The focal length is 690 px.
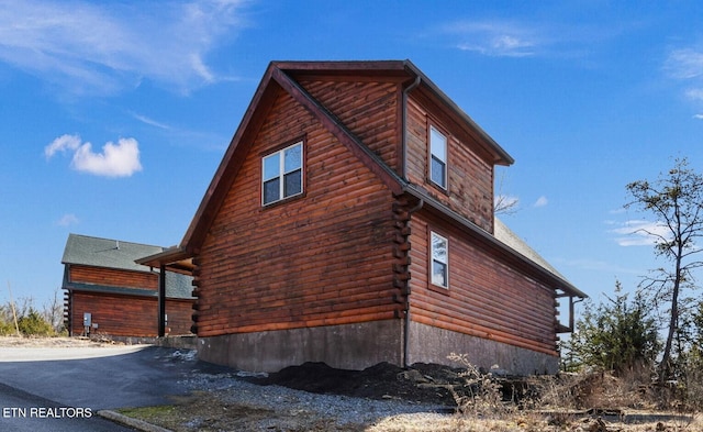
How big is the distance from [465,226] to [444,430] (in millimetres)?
9027

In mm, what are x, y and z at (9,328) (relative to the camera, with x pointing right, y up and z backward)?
(-19695, -6449, -39688)

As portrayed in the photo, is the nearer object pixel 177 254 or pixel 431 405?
pixel 431 405

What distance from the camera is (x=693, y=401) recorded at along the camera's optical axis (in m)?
13.8

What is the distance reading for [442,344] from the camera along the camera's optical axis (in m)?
17.6

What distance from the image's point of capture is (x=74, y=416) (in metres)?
12.8

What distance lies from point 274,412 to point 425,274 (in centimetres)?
595

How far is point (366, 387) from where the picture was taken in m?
15.2

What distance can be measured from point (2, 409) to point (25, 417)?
0.89m

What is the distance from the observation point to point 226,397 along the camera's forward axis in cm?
1503

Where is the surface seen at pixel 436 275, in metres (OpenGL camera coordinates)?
(2.22, -1.55, -17.98)

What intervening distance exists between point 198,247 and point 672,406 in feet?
47.7

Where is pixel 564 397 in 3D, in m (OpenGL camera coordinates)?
(4.25, -3.62, -13.78)

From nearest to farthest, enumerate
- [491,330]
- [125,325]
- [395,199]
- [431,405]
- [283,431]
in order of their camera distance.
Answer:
[283,431], [431,405], [395,199], [491,330], [125,325]

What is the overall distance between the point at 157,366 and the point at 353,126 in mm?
9036

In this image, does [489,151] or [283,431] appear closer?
[283,431]

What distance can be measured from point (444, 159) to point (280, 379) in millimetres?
7662

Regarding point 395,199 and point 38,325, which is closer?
point 395,199

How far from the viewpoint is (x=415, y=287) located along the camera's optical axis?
1673 centimetres

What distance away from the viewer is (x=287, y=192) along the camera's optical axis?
781 inches

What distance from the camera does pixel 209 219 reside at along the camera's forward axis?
22.2 m

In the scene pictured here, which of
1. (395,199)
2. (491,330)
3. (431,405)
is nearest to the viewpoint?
(431,405)

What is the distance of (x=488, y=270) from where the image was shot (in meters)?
21.0
